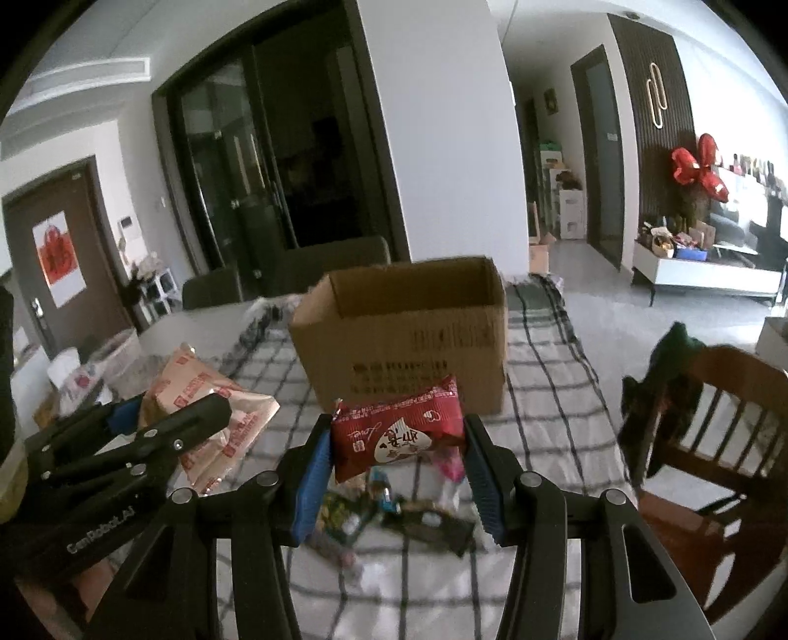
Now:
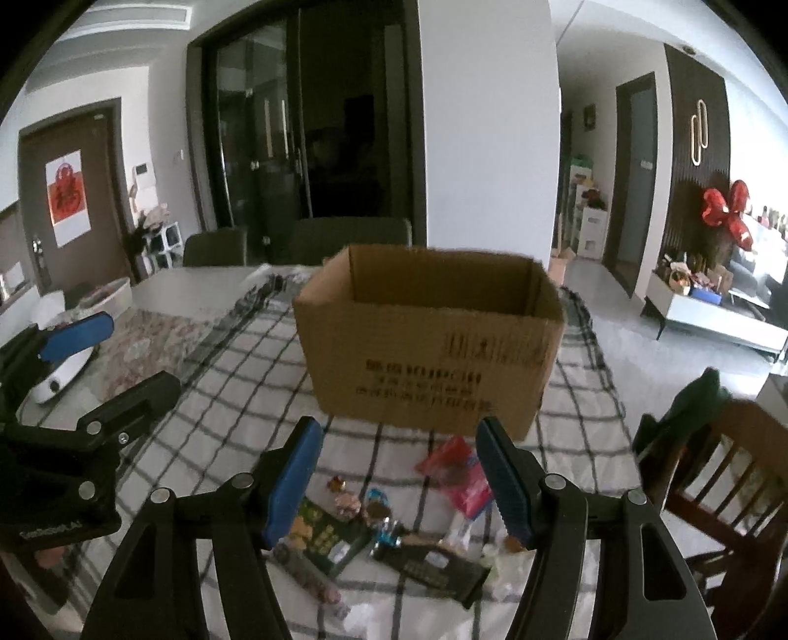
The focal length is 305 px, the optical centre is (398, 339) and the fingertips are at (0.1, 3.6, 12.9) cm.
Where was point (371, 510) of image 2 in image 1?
[373, 486]
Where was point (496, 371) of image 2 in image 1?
[457, 356]
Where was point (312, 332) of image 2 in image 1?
[308, 350]
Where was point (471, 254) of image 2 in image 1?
[432, 262]
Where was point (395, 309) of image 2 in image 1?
[368, 319]
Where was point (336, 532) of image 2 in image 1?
[347, 507]
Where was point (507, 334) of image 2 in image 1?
[457, 324]
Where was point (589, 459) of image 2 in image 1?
[564, 423]
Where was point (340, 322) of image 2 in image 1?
[328, 337]
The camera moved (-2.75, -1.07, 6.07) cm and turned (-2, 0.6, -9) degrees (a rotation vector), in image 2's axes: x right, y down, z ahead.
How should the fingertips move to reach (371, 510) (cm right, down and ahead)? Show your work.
Match in image 1: (373, 486)
Lens distortion: too large to triangulate
Estimated depth ≈ 22.4 cm
Right of the camera ≈ -2.3 cm
Down from the camera ≈ 14.2 cm
From the fingertips = (right, down, depth) - fingertips = (-2.3, 14.2, 22.4) - (0.1, 3.6, 12.9) = (-2.4, 10.6, 9.5) cm
Between the fingers? no
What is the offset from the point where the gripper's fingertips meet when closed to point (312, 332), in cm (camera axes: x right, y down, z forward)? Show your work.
Match in image 1: (308, 350)
Lens distortion: small
Corrected for the turn = (308, 350) rotated by (2, -0.6, 9) degrees = (305, 325)
Shift in x = 305 - 312 = -7 px, too small to triangulate
Estimated depth ≈ 26.5 cm
Right of the camera ≈ -7.7 cm
Down from the camera ≈ -0.6 cm
From the fingertips = (right, down, depth) - fingertips = (-7.7, -0.6, 26.5) - (0.1, 3.6, 12.9) = (-7.8, -4.2, 13.6) cm
Between the fingers? no
